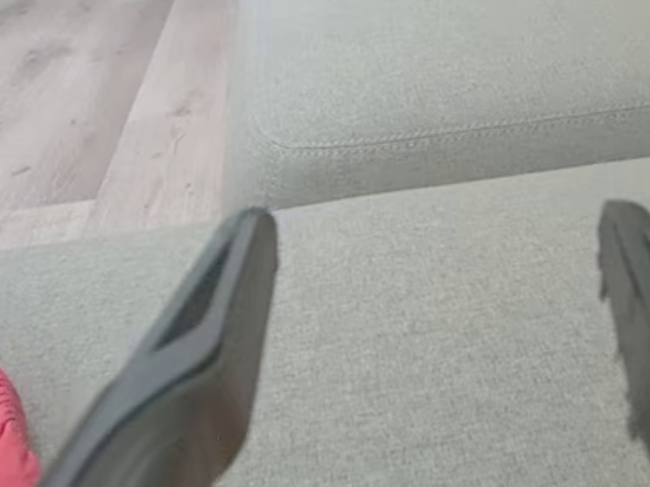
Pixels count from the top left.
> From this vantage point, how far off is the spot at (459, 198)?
462 millimetres
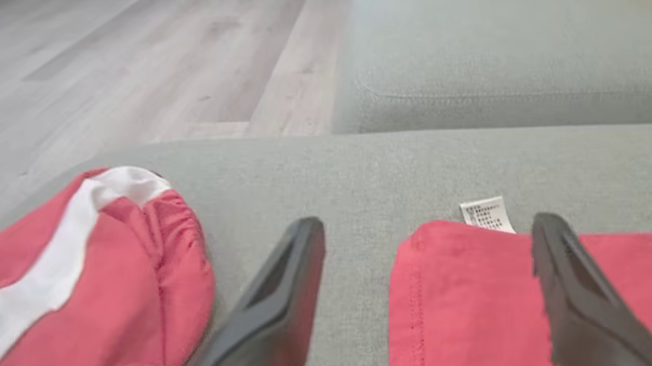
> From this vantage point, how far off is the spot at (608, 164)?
365 millimetres
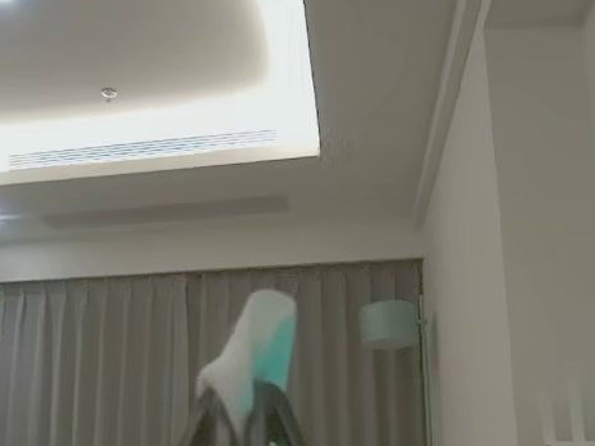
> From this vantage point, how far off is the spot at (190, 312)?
3960 millimetres
